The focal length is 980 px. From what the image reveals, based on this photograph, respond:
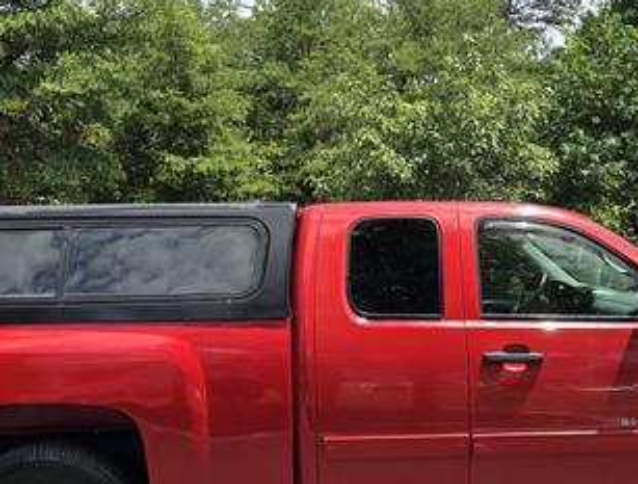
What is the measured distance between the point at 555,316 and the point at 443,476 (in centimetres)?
95

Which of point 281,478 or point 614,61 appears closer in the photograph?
point 281,478

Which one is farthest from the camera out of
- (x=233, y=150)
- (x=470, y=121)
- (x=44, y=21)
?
(x=233, y=150)

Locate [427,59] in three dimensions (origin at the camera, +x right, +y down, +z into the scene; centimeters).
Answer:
(208, -351, 1865)

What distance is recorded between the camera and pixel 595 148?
16.3 m

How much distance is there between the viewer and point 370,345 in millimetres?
4656

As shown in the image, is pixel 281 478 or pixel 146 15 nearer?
pixel 281 478

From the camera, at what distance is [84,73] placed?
16794 millimetres

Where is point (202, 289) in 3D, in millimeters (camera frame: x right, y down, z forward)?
(-560, 230, 4764)

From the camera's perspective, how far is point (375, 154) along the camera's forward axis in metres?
14.3

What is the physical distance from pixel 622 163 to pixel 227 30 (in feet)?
36.6

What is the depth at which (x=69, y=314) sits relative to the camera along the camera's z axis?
4.67m

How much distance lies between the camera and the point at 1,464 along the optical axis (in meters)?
4.60

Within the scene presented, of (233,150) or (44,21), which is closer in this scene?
(44,21)

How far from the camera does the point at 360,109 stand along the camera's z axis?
48.8 ft

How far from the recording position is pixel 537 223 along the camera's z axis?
500cm

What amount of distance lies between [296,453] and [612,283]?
1795 mm

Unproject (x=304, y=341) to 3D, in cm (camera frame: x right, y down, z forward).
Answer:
(-7, 47, 465)

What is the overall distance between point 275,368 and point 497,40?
53.3 ft

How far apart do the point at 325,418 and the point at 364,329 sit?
1.50 feet

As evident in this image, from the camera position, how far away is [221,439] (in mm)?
4612

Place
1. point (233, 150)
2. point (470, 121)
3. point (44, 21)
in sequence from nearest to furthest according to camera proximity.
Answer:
point (470, 121) < point (44, 21) < point (233, 150)

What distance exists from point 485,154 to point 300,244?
9999 mm
